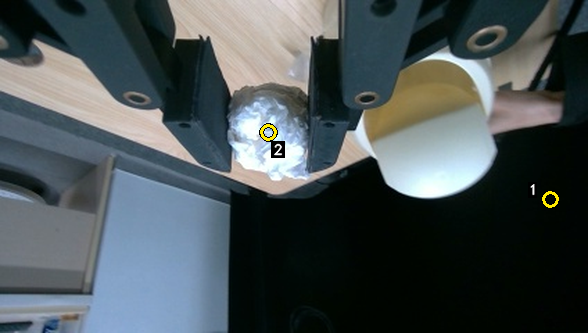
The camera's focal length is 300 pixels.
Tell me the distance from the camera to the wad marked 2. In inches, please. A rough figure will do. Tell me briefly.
4 inches from the camera.
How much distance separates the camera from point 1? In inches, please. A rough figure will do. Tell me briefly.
37 inches.
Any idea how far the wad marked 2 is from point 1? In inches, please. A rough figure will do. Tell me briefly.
approx 47 inches
